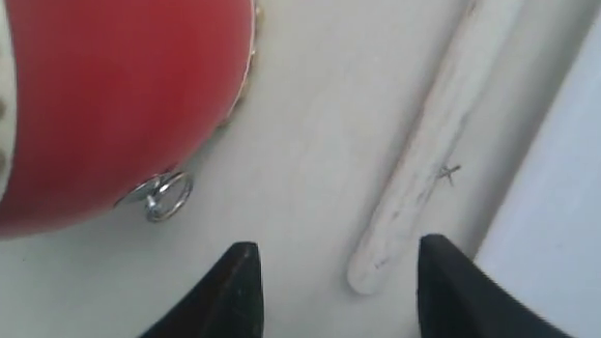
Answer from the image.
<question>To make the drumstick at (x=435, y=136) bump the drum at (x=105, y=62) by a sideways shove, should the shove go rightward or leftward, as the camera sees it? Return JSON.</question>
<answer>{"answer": "leftward"}</answer>
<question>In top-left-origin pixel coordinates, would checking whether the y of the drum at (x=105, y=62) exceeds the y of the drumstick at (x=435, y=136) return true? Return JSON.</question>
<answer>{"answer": "no"}</answer>
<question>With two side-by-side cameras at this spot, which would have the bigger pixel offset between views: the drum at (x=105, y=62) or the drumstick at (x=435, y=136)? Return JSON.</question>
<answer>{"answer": "the drum"}</answer>
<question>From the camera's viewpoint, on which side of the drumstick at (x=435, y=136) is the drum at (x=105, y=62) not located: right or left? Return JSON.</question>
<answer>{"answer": "right"}</answer>
